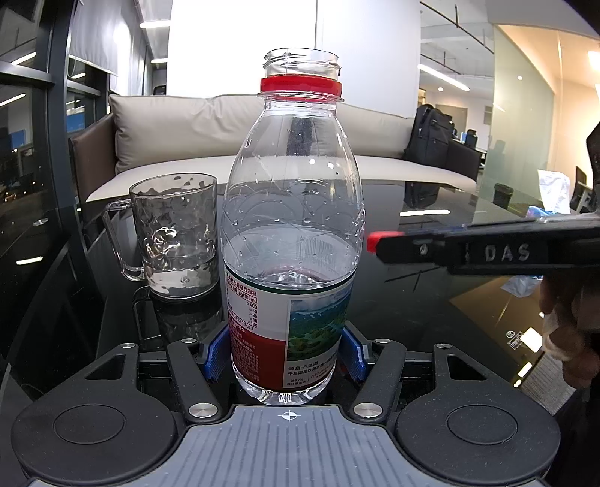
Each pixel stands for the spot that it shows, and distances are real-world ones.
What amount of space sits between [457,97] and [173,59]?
4333mm

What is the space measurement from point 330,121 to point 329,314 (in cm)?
7.3

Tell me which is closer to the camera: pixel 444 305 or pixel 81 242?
pixel 444 305

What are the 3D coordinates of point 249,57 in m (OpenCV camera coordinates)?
(-0.261, -1.416, 1.539)

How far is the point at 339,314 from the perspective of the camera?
113 millimetres

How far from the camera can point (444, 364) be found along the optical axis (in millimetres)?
76

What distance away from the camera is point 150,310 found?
0.229m

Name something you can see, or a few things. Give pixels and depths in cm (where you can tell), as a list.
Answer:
- water bottle (291, 240)
- glass mug (176, 236)
- black glossy table (431, 300): 26.1 cm

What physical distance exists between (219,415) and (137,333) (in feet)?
0.586

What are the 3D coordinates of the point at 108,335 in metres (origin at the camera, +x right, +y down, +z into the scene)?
(-0.150, 0.061, 0.196)

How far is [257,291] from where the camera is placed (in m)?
0.102

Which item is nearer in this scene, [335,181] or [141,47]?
[335,181]

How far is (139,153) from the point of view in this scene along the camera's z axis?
3.863 feet

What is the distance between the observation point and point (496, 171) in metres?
2.460

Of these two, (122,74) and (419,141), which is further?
(122,74)

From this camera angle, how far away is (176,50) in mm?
1352

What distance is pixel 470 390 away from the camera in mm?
61

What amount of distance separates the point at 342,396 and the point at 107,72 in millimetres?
3542
